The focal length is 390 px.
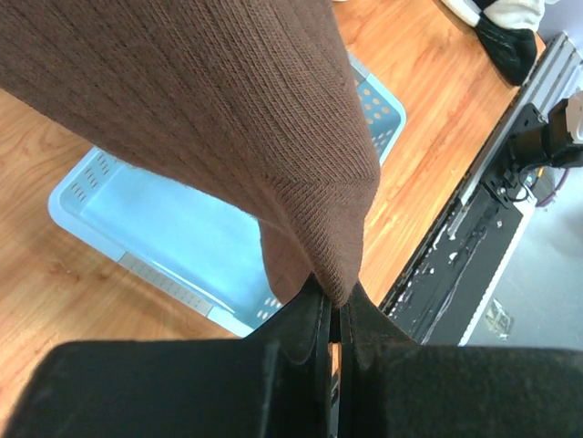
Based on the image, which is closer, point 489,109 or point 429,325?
point 429,325

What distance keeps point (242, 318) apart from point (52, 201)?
0.669 ft

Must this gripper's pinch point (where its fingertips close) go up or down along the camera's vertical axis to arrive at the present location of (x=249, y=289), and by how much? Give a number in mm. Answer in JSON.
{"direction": "down", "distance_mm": 55}

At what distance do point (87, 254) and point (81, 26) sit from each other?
34.1 centimetres

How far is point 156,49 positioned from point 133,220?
0.340 m

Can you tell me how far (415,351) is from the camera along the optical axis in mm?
32

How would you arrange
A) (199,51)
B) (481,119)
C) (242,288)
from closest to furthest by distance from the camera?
(199,51) < (242,288) < (481,119)

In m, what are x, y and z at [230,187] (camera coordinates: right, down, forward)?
(-0.016, -0.008, 0.105)

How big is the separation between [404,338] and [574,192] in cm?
77.5

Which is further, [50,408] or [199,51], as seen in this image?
[199,51]

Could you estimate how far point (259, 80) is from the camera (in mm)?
80

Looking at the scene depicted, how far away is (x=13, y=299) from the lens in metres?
0.355

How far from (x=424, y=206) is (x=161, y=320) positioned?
1.168ft

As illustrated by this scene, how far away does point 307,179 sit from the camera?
0.093 meters

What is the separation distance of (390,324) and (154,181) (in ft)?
1.184

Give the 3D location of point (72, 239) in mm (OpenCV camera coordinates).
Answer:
(-197, 19, 376)

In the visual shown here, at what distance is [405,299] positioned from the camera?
50.0 cm

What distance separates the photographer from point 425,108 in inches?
21.78

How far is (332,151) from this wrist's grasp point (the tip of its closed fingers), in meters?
0.067

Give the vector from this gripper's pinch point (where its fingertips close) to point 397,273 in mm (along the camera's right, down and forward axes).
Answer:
(123, 51, 353)

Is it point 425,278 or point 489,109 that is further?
point 489,109

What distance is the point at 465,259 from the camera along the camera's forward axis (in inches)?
21.42

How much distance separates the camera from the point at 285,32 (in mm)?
80

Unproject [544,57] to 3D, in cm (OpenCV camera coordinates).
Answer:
(47.3, -30.3, 68.8)

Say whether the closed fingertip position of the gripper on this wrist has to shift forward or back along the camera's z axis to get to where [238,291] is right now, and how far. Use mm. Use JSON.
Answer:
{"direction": "forward", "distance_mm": 273}

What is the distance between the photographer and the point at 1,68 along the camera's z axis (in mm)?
91

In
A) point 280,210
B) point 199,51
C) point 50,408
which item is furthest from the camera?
point 280,210
